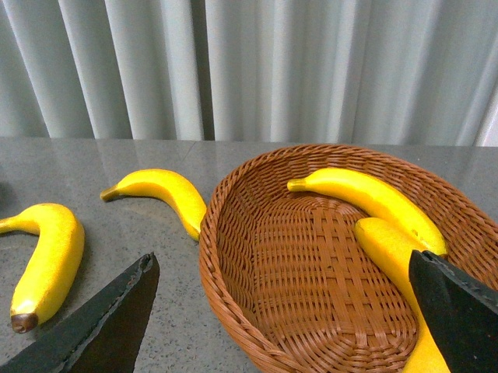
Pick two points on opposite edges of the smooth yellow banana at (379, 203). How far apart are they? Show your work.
True size: about 15.4 cm
Edges: (310, 174), (438, 229)
Apparent size = sqrt((438 - 310)^2 + (229 - 174)^2) = 139 px
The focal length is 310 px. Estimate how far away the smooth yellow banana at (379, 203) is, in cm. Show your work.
Depth = focal length * true size / apparent size = 310 * 15.4 / 139 = 34.3 cm
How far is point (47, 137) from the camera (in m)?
0.647
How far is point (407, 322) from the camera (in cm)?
24.0
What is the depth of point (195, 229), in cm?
32.9
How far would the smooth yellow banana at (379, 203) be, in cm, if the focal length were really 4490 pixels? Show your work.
Depth = focal length * true size / apparent size = 4490 * 15.4 / 139 = 497.5 cm
